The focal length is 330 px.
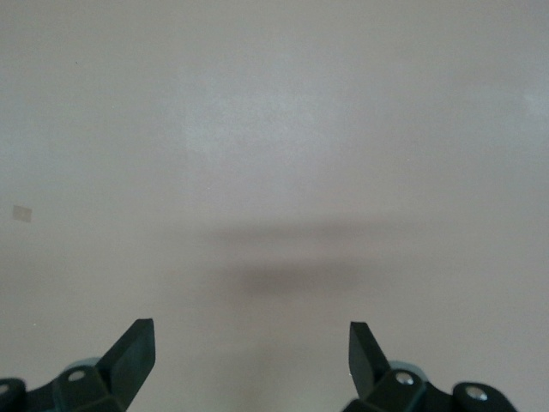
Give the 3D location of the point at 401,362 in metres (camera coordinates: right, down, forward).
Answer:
(0.214, 0.265, 0.563)

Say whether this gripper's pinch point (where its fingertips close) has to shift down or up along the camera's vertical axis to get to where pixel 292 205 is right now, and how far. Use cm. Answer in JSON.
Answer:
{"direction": "up", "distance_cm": 6.3}

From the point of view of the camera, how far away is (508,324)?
570 mm

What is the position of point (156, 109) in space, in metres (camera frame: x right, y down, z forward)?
(-0.190, -0.155, 0.524)

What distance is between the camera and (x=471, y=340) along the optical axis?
1.880 feet

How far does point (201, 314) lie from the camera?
567mm

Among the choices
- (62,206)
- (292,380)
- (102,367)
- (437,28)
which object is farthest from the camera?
(292,380)

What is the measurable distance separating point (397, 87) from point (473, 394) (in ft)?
1.668

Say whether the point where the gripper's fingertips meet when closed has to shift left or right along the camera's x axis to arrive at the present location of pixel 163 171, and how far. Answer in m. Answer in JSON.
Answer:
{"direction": "left", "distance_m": 0.172}

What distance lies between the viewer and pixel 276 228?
1.799 feet

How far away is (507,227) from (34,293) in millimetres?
806

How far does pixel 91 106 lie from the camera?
0.523m

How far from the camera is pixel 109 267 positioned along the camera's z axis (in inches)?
21.89

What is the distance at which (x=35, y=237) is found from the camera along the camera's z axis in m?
0.549

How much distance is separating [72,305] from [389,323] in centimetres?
54.5

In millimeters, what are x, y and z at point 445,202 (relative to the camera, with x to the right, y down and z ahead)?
(278, -9, 544)

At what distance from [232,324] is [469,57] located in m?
0.581

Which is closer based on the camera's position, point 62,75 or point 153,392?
point 62,75

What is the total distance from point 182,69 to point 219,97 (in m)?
0.072

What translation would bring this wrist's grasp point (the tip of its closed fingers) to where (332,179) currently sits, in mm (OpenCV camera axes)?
(101, -104, 375)

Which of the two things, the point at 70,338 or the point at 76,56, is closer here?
the point at 76,56

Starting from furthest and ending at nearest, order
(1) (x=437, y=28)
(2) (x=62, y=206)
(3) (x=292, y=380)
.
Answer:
(3) (x=292, y=380) → (2) (x=62, y=206) → (1) (x=437, y=28)

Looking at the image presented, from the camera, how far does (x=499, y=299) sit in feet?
1.851

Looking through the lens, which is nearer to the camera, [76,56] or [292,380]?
[76,56]

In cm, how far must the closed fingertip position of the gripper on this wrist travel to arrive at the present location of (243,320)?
42.9

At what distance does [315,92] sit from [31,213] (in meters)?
0.505

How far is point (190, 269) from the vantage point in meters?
0.557
